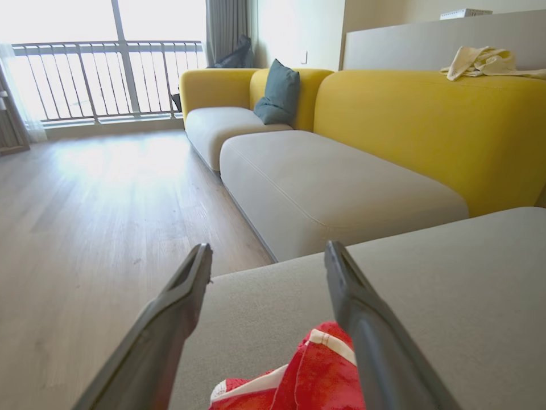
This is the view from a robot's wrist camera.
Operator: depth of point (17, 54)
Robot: Depth: 267.2 centimetres.
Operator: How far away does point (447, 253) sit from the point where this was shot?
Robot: Depth: 54.9 centimetres.
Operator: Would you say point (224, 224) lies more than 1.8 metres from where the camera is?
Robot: No.
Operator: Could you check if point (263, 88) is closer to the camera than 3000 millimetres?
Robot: Yes.
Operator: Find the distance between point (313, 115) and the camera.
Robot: Approximately 170.2 centimetres.
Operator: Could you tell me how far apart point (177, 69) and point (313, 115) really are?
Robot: I'd say 234.1 centimetres.
